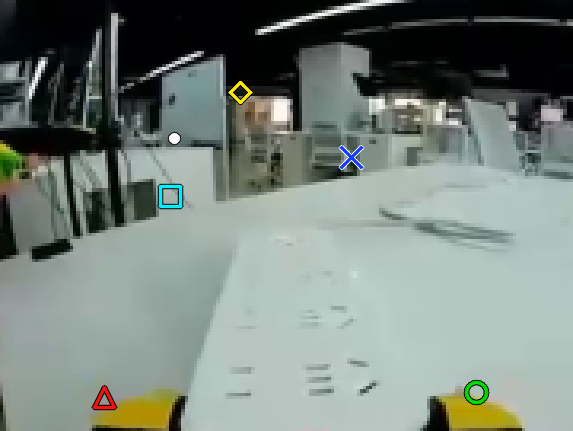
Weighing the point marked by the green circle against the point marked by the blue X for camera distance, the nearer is the point marked by the green circle.
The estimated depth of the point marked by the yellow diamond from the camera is 586.2 centimetres.
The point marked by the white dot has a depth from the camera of 275.8 centimetres.
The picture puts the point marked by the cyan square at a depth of 196.5 centimetres.
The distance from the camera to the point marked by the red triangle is 14.1 centimetres.
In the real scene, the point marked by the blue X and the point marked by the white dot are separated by 200.6 centimetres, point to point.
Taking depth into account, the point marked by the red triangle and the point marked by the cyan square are 192.1 centimetres apart.
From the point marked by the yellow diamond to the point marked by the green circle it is 619.3 centimetres.
